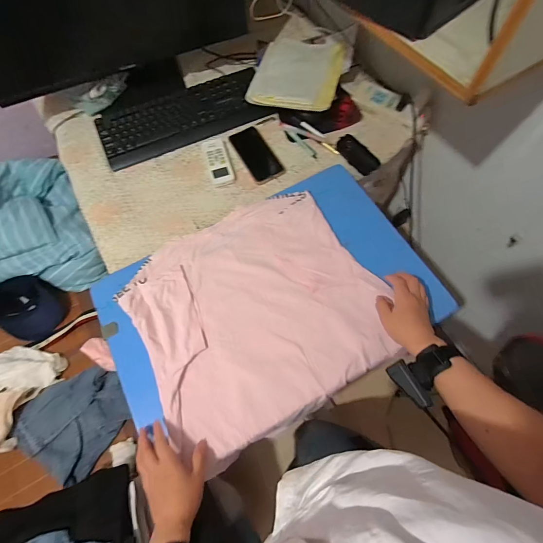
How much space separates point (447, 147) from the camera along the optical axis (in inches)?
31.52

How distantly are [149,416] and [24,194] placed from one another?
90.7 centimetres

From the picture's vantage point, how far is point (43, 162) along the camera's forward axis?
3.373ft

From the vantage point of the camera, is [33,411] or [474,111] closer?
[474,111]

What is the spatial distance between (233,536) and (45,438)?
1.813 feet

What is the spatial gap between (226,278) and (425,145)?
66.7 centimetres

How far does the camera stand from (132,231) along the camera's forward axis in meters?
0.70

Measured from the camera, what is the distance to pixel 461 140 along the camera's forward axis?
0.76m

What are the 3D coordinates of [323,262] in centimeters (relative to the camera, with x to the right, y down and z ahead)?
(10.1, -1.7, 61.3)

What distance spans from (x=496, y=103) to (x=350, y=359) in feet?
1.98

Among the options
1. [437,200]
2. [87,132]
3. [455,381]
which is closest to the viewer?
[455,381]

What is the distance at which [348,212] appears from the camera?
27.70 inches

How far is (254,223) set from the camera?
25.76 inches

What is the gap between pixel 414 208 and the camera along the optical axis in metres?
1.02

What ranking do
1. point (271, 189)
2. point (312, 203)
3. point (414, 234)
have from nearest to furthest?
point (312, 203)
point (271, 189)
point (414, 234)

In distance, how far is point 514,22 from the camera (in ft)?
1.01

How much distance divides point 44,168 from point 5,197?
0.484 feet

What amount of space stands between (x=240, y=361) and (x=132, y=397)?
7.66 inches

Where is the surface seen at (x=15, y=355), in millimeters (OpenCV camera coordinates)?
(-746, 245, 919)

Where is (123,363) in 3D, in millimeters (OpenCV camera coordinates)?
(-269, 166, 572)

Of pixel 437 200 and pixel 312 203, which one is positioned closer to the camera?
pixel 312 203

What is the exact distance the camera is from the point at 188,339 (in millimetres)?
572

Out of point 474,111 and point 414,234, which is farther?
point 414,234
